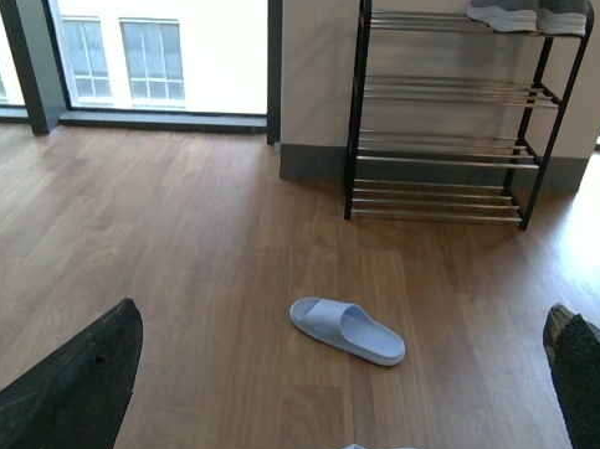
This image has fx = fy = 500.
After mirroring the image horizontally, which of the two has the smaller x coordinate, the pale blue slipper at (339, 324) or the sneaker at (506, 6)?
the sneaker
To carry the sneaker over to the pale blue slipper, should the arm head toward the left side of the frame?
yes
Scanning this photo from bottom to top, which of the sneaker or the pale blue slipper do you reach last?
the sneaker
